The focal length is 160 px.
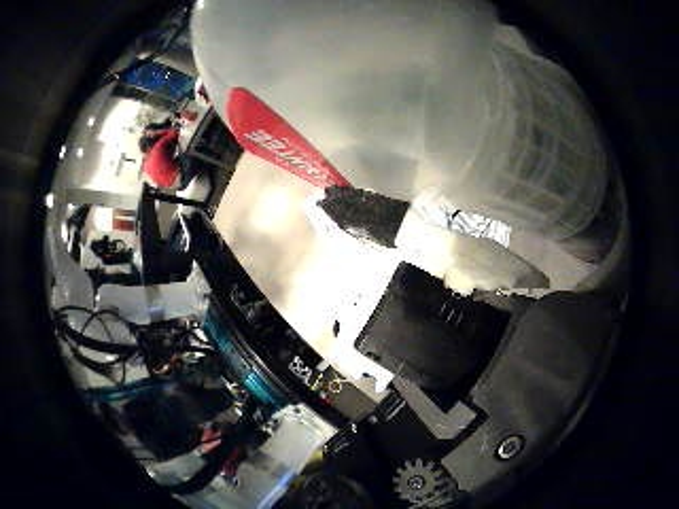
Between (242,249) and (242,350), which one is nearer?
(242,350)

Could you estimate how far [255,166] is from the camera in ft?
1.25

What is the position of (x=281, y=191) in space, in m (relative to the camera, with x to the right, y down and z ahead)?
(-0.133, -0.137, 0.342)

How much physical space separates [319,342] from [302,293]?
0.11 meters

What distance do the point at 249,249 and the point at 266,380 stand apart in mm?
325

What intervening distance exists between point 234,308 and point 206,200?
1.80m

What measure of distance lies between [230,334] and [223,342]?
0.192ft

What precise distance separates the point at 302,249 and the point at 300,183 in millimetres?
142

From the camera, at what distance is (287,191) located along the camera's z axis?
1.101 ft

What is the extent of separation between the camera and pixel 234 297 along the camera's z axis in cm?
38.9

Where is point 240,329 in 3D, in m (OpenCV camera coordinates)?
(-0.238, 0.189, 0.326)

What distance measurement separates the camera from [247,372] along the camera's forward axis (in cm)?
30.3

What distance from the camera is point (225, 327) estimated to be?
1.089ft

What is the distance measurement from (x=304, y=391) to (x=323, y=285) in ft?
0.83

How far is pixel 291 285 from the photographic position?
0.33 meters

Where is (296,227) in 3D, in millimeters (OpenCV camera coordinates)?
(-91, -49, 326)

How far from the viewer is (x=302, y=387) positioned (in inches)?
11.42

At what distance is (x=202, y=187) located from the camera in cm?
132.1

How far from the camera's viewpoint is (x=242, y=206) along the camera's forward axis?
39.1 cm
